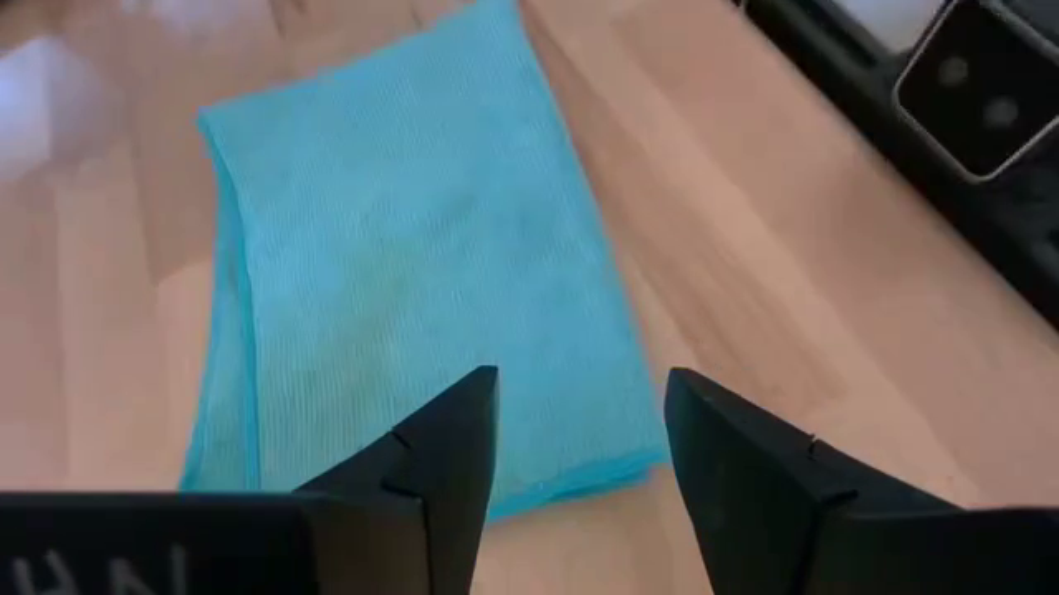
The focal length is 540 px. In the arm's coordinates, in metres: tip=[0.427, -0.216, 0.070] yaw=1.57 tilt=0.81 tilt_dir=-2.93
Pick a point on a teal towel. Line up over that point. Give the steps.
Teal towel: at (414, 263)
Spot straight below the gripper: (613, 450)
Offset right in the picture ≈ -0.074 m
Offset up in the picture ≈ 0.076 m
Picture right, in the arm's axes = (cos(yaw), sin(yaw)) = (cos(1.57), sin(1.57)) = (0.001, 1.000)
Picture up, in the arm's axes = (-sin(yaw), cos(yaw)) = (-1.000, 0.001)
Move = offset right * picture right + offset up * picture up = -0.074 * (0.001, 1.000) + 0.076 * (-1.000, 0.001) = (-0.076, -0.074) m
New position = tip + move = (0.427, -0.216) + (-0.076, -0.074) = (0.351, -0.290) m
Distance to move = sqrt((-0.076)^2 + (-0.074)^2) = 0.106 m
Lined up already (within 0.02 m)? 0.106 >= 0.02, so no
